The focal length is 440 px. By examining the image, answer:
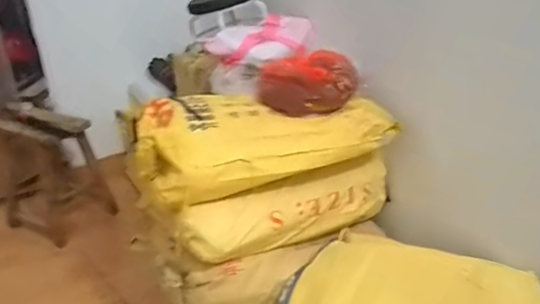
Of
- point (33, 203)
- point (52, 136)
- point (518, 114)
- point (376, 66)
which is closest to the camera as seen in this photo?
point (518, 114)

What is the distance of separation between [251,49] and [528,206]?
882 mm

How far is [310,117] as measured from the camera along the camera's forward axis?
3.698 feet

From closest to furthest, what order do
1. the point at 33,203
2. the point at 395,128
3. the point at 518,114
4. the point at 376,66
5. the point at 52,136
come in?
the point at 518,114
the point at 395,128
the point at 376,66
the point at 52,136
the point at 33,203

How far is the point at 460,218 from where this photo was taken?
1087mm

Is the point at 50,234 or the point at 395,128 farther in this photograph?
the point at 50,234

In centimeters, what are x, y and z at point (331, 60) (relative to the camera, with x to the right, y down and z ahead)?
(16.7, -24.8, 120.2)

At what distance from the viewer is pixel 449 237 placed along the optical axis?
3.610 feet

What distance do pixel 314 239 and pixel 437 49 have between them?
59.5cm

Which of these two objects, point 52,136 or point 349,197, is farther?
point 52,136

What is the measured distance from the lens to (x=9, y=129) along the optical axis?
7.127 feet

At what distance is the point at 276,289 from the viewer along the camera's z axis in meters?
1.118

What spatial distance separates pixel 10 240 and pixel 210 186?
1.669 metres

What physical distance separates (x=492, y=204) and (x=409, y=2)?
56.7 centimetres

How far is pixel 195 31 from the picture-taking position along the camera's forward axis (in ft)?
6.387

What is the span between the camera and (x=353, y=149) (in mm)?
1086

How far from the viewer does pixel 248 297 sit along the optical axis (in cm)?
109.2

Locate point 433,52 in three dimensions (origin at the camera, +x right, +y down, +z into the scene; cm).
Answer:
(43.0, -26.2, 116.4)

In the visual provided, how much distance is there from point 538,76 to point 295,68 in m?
0.571

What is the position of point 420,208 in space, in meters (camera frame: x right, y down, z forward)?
(0.404, 0.150, 1.187)

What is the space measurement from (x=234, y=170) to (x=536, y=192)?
66.8 cm

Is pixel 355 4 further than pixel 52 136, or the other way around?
pixel 52 136

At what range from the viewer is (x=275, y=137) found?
107.0 centimetres
